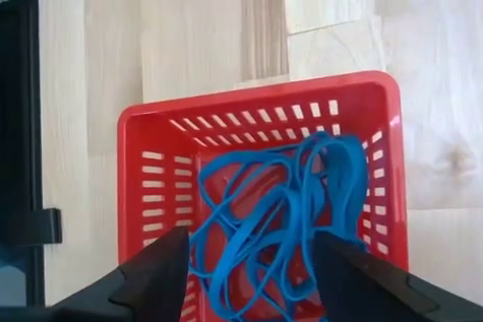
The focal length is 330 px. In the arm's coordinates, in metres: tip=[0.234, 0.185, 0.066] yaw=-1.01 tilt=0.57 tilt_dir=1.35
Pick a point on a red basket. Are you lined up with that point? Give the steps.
Red basket: at (175, 132)
Where the gripper would land: (284, 229)
Error right in the image: about -0.051 m
Error up in the image: about 0.045 m
Image right, in the arm's axes = (cos(yaw), sin(yaw)) = (cos(-1.01), sin(-1.01)) = (0.532, -0.847)
Image up, in the arm's axes = (-sin(yaw), cos(yaw)) = (0.847, 0.532)
Move = error right * image right + error up * image up = -0.051 * (0.532, -0.847) + 0.045 * (0.847, 0.532) = (0.011, 0.067) m
New position = tip + move = (0.234, 0.185) + (0.011, 0.067) = (0.245, 0.252) m
Length of the move = sqrt(0.011^2 + 0.067^2) = 0.068 m
Lined up (within 0.02 m)? 0.068 >= 0.02, so no
